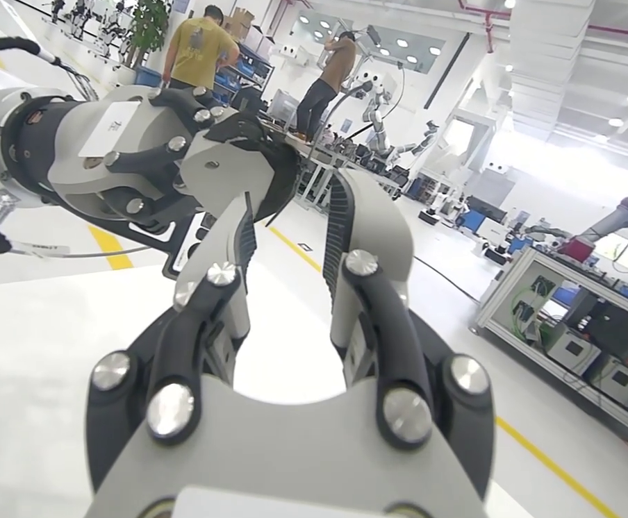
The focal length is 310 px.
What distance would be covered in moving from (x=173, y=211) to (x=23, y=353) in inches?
11.79

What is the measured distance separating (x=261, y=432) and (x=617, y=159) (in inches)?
332.06

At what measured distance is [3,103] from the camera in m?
0.141

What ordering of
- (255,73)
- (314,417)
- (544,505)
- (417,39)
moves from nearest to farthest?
(314,417)
(544,505)
(255,73)
(417,39)

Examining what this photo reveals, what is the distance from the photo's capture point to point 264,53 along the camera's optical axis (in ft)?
14.761

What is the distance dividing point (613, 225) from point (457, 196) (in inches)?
164.70

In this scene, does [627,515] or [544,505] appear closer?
[544,505]

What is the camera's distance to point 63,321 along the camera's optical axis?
0.359m

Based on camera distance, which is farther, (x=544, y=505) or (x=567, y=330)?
(x=567, y=330)

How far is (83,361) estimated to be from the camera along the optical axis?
339mm

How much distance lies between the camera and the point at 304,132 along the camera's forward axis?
3910 millimetres

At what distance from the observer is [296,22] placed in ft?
20.372

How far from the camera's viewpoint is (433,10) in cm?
535.3

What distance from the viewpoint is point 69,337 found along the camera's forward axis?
0.350m

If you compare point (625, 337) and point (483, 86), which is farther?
point (483, 86)

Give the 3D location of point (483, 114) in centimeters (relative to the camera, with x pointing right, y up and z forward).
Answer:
(368.6, 319.1, 652.2)

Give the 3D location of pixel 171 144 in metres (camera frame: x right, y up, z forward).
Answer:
(-0.062, 0.049, 0.122)

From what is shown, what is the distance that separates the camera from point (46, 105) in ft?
0.490

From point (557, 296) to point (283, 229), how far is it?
101.13 inches

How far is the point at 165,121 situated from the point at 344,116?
5.170 m

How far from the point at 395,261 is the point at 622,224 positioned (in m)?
3.846

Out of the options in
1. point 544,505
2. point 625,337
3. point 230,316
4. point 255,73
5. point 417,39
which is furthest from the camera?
point 417,39

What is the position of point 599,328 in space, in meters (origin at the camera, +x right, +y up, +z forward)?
(2.315, -0.505, 2.908)
